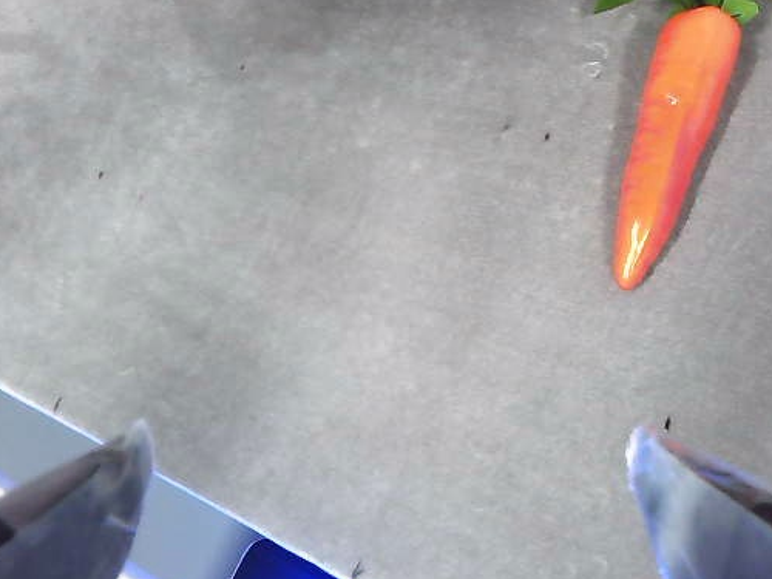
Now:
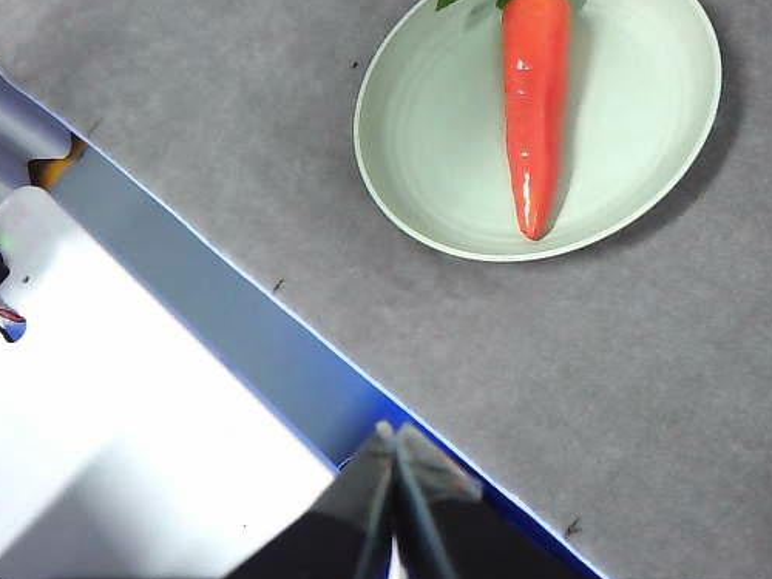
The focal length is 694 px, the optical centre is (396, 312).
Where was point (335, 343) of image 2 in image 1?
hidden
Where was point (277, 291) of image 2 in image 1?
[57, 409]
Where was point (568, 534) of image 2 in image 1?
[355, 578]
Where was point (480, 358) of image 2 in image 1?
[255, 429]
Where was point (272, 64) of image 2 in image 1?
[24, 189]
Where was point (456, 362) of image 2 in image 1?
[233, 438]
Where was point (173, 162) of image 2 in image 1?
out of view
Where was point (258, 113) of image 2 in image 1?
[17, 239]
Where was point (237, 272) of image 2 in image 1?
[18, 400]
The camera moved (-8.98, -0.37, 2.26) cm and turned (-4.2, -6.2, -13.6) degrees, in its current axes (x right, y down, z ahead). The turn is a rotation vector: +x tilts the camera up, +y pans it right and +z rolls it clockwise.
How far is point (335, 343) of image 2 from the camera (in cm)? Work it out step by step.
Same point in image 1: hidden, so can't triangulate
Estimated depth ~ 39.6 cm
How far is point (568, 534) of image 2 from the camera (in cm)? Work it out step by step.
Same point in image 1: (355, 578)
Lens distortion: small
With the camera's turn undone = (355, 578) rotated by (4.2, 6.2, 13.6) degrees = (376, 513)
Parallax in x = 376 - 568 = -192 px
Pixels from centre = 376 - 396 = -20 px
Depth = (focal length * move right - pixels from centre * move ahead) / parallax = (694 * (-8.98) - (-20) * 2.26) / (-192) = (-6232.12 - (-45.2)) / (-192) = -6186.92 / (-192) = 32.2 cm
